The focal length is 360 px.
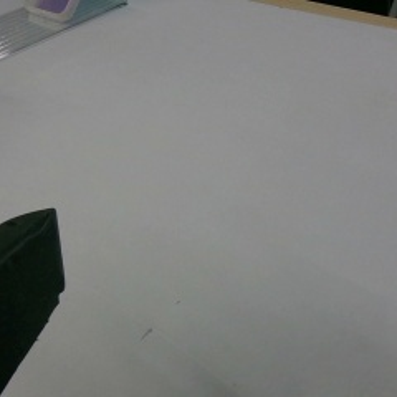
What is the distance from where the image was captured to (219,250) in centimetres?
18.5

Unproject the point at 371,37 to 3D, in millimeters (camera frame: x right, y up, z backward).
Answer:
(171, 159, -349)

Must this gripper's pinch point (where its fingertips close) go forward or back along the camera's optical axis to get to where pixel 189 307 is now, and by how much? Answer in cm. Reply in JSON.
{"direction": "forward", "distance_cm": 5.2}

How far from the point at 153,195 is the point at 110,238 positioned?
37mm

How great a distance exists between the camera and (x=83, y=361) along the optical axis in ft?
0.490

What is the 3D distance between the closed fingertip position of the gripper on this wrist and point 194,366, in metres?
0.072

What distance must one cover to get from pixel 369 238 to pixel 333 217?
22mm

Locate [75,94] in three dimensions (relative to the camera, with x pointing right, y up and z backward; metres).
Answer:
(-0.099, 0.084, -0.291)

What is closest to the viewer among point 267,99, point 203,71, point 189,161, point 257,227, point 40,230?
point 40,230

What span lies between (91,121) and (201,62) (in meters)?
0.121

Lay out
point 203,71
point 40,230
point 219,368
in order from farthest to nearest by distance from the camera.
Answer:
1. point 203,71
2. point 219,368
3. point 40,230

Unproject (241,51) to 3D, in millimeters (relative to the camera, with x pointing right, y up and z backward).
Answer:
(40, 138, -336)

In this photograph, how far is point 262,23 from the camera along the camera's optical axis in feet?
1.241

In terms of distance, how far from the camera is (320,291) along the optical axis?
16.8 cm

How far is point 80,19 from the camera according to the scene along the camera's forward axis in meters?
0.397

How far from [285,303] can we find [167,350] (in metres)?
0.056

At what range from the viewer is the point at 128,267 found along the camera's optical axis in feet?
0.589

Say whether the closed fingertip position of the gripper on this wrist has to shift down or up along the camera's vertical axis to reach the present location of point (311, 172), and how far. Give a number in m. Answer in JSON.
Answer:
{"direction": "up", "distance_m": 0.022}

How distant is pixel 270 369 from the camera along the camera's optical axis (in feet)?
0.474

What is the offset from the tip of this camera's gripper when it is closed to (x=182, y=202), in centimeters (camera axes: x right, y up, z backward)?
(-2.0, 0.4, -9.6)

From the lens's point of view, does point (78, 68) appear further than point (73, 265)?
Yes

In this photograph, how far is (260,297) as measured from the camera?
167 millimetres

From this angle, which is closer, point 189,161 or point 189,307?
point 189,307

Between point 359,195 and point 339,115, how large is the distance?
0.083m

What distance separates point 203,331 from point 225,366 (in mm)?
17

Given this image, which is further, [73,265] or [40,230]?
[73,265]

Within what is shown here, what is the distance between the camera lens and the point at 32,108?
0.280 metres
